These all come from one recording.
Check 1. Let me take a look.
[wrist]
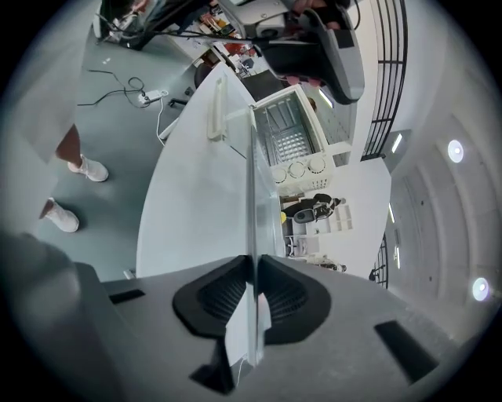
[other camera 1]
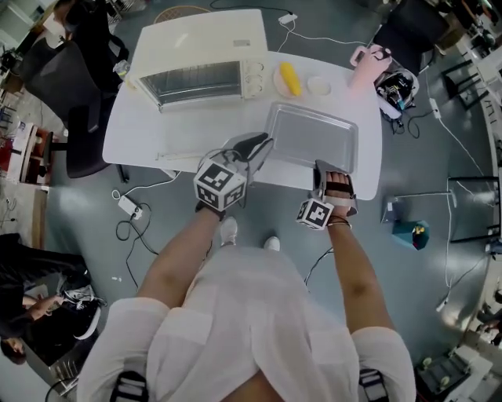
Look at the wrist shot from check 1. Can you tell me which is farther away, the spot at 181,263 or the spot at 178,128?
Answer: the spot at 178,128
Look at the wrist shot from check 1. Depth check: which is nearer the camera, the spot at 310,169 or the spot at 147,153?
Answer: the spot at 310,169
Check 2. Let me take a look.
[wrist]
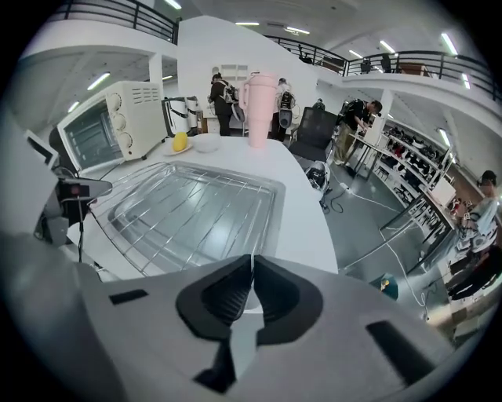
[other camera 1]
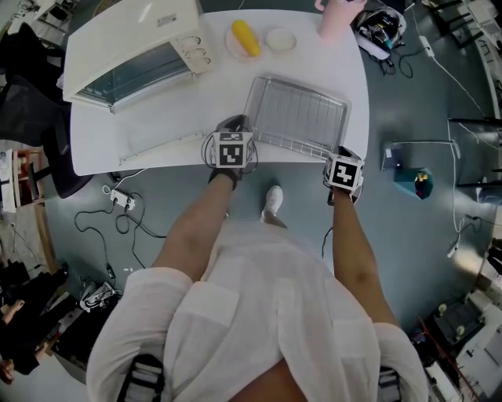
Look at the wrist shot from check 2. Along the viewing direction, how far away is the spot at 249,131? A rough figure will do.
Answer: ~40 cm
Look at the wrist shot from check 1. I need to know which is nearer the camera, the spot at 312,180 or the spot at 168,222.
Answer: the spot at 168,222
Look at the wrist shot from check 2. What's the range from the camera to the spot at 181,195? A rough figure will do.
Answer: ~23 cm
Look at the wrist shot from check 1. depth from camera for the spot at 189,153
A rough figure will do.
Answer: ~21 cm
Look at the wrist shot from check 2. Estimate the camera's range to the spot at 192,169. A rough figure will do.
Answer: ~28 cm
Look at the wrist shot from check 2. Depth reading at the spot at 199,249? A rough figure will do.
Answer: ~15 cm
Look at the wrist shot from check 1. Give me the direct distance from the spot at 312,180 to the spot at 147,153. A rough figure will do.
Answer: ~107 cm
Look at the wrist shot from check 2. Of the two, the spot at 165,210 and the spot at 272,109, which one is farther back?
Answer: the spot at 272,109
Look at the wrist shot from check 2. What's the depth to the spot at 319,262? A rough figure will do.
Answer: ~15 cm
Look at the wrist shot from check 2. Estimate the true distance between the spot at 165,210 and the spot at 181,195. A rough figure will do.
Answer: ~5 cm
